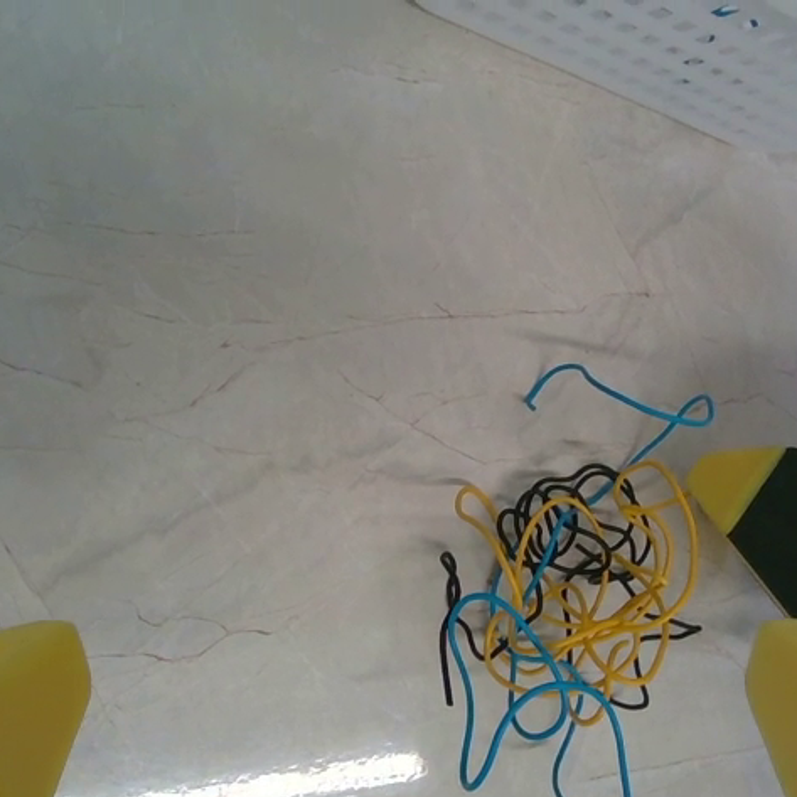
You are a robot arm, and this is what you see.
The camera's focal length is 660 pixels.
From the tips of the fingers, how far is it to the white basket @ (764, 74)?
Distance is 22.1 centimeters.

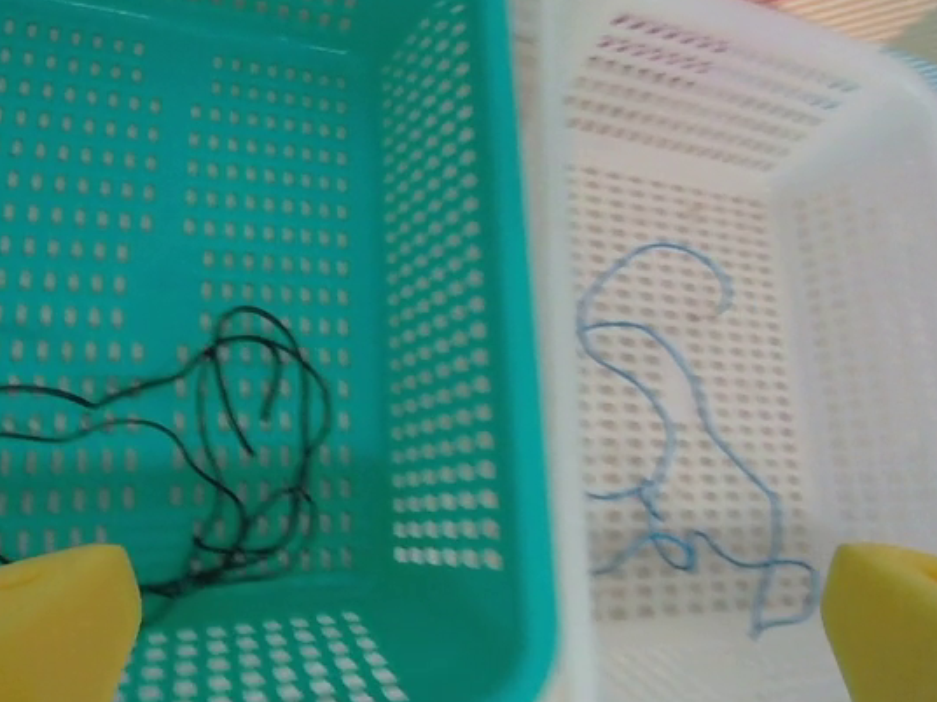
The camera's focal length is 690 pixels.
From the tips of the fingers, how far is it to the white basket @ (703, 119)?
Distance is 37.2 centimeters.

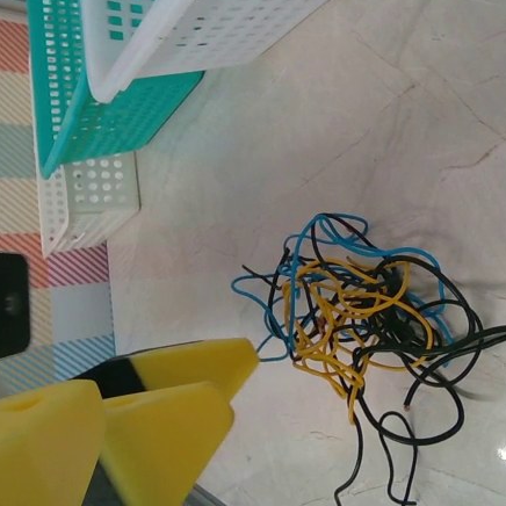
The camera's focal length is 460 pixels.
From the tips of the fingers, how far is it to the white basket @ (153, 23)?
Distance is 17.9 centimeters.

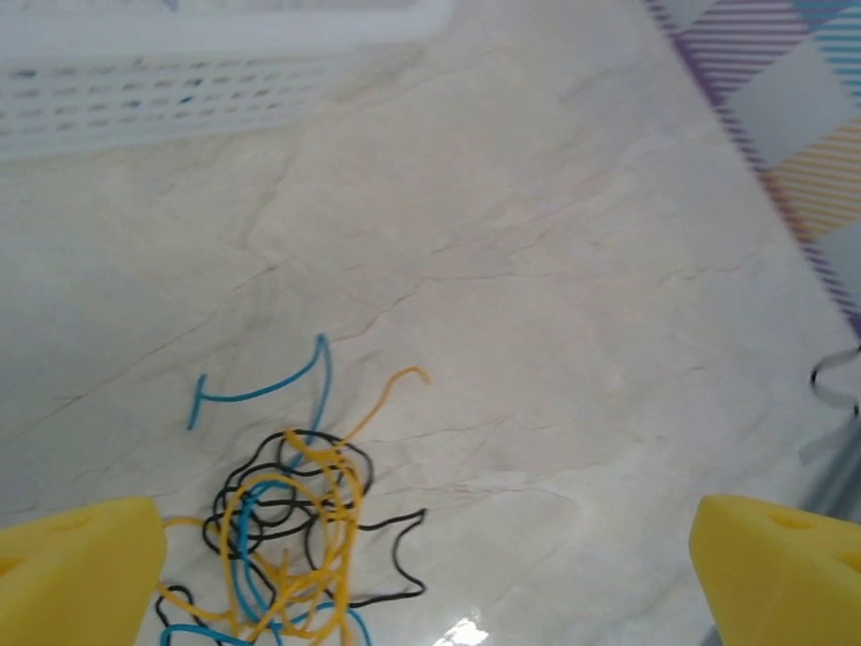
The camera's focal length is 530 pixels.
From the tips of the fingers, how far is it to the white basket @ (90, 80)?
Distance is 17.4 centimeters.

